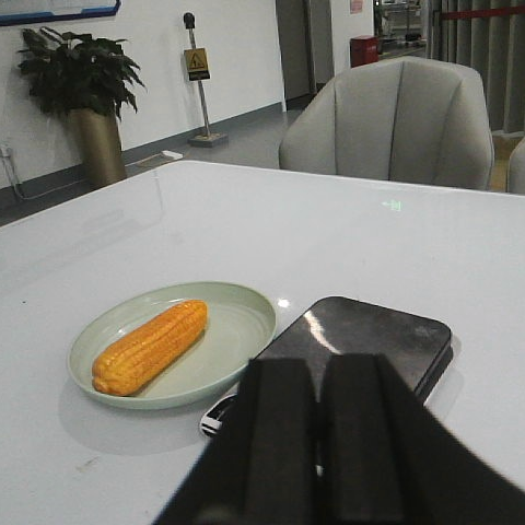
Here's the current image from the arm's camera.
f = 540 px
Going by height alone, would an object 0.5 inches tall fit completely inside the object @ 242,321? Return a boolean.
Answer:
true
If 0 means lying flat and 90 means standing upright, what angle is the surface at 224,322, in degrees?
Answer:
approx. 3 degrees
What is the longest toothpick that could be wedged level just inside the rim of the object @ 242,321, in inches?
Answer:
approx. 7.6 inches
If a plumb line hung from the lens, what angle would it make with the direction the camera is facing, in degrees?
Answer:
approx. 64 degrees
